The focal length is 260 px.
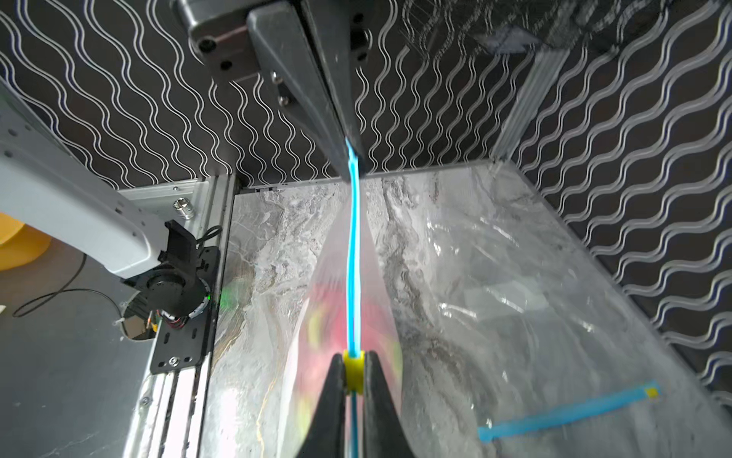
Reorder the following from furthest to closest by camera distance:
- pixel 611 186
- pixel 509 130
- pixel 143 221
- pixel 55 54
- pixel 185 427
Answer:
pixel 509 130 → pixel 611 186 → pixel 55 54 → pixel 185 427 → pixel 143 221

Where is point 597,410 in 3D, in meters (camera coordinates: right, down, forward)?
(0.344, 0.246, 0.364)

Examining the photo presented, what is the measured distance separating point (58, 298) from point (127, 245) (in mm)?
301

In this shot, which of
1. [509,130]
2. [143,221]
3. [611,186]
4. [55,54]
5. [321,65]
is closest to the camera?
[321,65]

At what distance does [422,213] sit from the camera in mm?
568

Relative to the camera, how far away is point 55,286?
0.43 metres

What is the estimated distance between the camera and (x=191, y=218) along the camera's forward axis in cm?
53.3

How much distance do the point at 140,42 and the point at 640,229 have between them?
90.2 centimetres

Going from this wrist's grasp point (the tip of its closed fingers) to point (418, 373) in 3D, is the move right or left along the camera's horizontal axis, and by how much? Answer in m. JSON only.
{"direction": "right", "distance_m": 0.092}

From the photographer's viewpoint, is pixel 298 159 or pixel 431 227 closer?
pixel 431 227

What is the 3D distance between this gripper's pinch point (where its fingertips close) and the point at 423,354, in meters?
0.35

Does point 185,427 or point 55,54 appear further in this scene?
point 55,54

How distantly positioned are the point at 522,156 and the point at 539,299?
39.6cm

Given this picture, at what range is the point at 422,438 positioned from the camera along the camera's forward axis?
33.8 centimetres

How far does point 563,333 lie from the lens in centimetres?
42.5

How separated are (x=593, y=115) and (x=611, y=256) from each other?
0.27 meters

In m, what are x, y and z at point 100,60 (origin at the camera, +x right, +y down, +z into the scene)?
(-0.409, -0.245, 0.410)

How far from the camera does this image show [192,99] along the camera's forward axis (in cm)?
48.2

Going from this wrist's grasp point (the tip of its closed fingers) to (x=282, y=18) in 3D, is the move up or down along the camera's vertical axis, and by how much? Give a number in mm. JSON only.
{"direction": "up", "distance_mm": 134}

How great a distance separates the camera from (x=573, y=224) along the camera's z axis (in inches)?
22.67

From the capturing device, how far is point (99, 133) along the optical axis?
1.596ft

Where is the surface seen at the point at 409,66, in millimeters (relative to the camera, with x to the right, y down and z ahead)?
(111, -305, 531)

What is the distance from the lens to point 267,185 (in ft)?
2.17

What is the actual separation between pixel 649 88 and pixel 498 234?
0.32 m

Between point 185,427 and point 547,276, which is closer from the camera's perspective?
point 185,427

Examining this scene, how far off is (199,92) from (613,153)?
0.79 metres

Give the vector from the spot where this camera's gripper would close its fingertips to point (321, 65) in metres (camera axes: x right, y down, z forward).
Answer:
(-0.016, -0.120, 0.025)
